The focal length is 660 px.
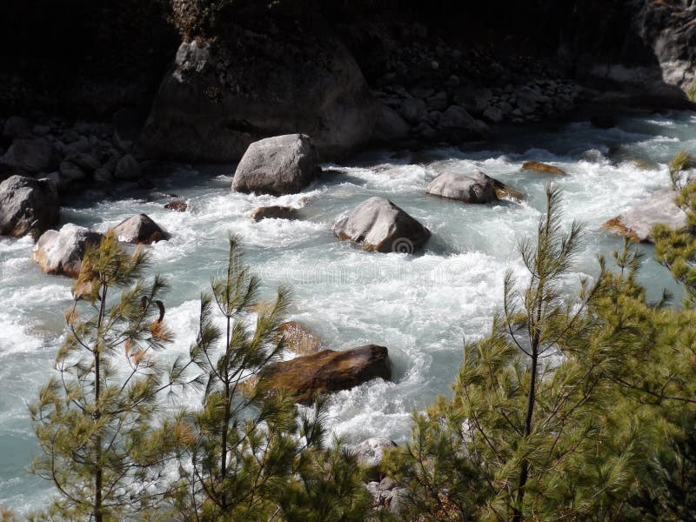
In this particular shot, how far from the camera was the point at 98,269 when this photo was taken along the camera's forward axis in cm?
375

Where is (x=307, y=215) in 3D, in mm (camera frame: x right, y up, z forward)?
(-787, 889, 12812)

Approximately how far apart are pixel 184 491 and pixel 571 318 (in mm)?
2318

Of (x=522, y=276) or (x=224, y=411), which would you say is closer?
(x=224, y=411)

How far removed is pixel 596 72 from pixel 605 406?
23.7 m

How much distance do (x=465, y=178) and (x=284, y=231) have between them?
3.98 meters

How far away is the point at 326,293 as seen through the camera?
382 inches

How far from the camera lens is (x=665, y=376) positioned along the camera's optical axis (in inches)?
158

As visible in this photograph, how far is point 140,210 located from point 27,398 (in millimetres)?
6700

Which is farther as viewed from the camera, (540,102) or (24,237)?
(540,102)

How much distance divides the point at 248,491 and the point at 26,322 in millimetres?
6544

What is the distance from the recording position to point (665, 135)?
18172 millimetres

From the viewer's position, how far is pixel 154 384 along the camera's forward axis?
12.5 ft

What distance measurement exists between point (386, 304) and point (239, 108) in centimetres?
858

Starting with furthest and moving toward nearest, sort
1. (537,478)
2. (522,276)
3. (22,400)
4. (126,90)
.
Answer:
(126,90)
(522,276)
(22,400)
(537,478)

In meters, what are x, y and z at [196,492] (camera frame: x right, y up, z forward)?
(-0.81, -1.24, 3.53)

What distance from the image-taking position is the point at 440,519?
143 inches

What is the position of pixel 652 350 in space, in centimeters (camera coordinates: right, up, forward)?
(201, -59, 433)

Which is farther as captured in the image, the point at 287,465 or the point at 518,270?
the point at 518,270

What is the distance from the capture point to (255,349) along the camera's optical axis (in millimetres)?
3525

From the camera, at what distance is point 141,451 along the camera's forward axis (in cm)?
361

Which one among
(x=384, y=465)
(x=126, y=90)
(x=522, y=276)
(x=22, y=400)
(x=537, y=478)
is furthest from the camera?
(x=126, y=90)

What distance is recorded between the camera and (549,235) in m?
3.39
